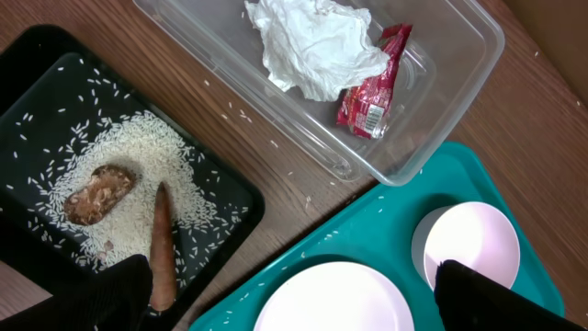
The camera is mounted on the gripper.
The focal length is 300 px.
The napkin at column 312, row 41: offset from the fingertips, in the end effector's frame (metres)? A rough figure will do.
0.02 metres right / 0.05 metres up / 0.25 metres forward
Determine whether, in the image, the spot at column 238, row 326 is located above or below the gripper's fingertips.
below
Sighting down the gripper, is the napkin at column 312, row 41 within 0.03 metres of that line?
no
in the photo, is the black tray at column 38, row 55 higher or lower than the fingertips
higher
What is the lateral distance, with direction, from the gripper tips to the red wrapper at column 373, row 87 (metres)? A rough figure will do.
0.09 metres right
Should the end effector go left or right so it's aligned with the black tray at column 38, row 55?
left
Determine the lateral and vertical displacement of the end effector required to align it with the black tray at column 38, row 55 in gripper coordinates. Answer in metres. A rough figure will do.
0.25 metres left / 0.04 metres up
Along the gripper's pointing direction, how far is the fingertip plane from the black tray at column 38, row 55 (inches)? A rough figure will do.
9 inches
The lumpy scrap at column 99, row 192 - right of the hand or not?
no
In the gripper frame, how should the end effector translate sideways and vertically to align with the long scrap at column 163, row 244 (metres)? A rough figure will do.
0.13 metres left / 0.13 metres down
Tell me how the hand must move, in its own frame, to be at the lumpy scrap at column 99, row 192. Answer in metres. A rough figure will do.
0.18 metres left / 0.07 metres down / 0.17 metres forward
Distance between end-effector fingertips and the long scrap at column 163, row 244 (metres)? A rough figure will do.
0.24 metres
